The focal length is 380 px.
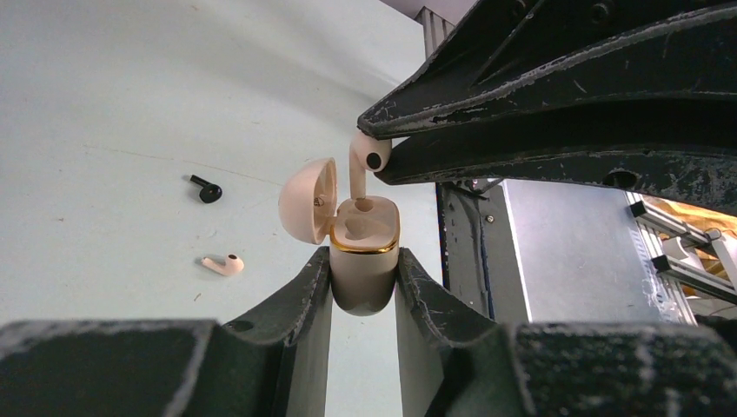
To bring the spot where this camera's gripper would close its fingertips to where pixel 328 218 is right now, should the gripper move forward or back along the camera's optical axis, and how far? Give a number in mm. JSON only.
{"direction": "back", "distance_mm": 26}

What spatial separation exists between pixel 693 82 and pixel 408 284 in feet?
0.286

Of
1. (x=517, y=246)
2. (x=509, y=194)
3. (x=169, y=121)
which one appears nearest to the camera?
(x=169, y=121)

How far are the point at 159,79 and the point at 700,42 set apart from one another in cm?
39.5

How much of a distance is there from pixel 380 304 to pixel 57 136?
0.306 metres

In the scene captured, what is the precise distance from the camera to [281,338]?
6.4 cm

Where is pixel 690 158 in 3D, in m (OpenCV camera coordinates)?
(0.089, -0.014, 0.103)

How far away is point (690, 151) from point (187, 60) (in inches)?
16.35

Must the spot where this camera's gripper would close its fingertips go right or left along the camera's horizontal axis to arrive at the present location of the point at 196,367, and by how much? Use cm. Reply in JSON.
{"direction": "left", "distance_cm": 1.6}

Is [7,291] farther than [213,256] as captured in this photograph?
No

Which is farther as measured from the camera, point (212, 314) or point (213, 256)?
point (213, 256)

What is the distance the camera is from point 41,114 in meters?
0.287

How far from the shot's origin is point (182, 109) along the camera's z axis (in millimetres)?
350

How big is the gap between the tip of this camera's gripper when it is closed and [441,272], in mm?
289

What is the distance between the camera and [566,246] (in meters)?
0.571

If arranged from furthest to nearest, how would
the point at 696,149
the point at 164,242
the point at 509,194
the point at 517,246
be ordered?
the point at 509,194 > the point at 517,246 > the point at 164,242 > the point at 696,149

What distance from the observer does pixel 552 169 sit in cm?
11.9

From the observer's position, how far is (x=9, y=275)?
23.5cm

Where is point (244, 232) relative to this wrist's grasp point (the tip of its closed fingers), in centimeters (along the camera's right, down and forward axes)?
(-10.9, 0.1, 17.8)

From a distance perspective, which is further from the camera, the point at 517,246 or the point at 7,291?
the point at 517,246

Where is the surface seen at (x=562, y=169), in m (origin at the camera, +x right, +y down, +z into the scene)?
(0.061, -0.012, 0.119)

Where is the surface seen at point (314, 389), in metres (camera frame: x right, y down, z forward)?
(-0.015, 0.046, 0.095)

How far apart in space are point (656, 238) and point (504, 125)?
838mm

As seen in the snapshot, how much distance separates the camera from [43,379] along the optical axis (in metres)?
0.031

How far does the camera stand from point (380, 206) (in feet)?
0.426

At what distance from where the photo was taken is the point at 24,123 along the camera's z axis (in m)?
0.279

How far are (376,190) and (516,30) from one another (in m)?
0.319
